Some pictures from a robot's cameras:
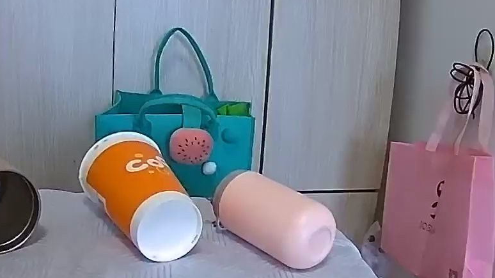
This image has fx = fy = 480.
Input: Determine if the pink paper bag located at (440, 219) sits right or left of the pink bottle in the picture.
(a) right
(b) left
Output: a
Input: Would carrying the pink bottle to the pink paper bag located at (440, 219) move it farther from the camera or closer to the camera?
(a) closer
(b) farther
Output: b
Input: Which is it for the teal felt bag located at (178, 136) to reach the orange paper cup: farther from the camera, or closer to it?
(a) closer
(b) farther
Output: a
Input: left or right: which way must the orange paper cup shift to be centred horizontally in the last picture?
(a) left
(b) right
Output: b
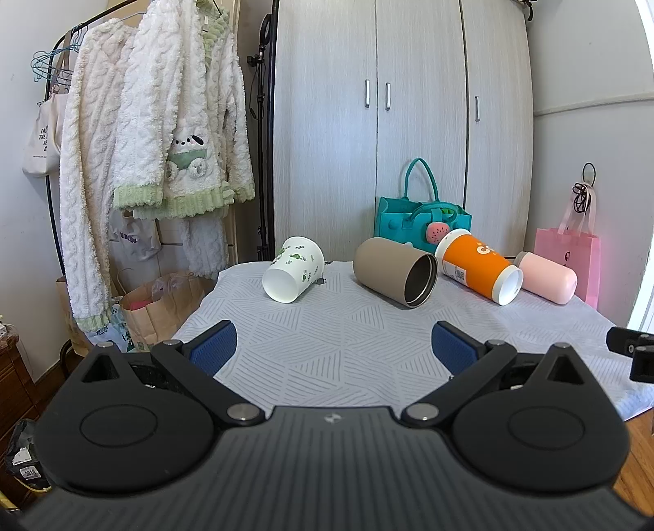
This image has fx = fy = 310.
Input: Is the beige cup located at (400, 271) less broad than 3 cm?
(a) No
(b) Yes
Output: a
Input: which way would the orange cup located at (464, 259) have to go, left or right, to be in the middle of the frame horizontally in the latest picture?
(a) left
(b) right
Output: a
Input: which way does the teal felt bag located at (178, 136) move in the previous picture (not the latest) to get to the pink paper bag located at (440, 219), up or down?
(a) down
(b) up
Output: a
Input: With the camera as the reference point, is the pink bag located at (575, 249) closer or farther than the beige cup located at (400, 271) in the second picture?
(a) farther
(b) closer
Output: a
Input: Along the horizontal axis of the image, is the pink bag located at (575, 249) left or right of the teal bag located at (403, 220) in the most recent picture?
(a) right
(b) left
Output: a
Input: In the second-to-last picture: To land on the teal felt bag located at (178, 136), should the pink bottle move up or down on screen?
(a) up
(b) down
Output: a
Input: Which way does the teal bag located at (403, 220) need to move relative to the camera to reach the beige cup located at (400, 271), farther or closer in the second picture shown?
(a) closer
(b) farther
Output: a
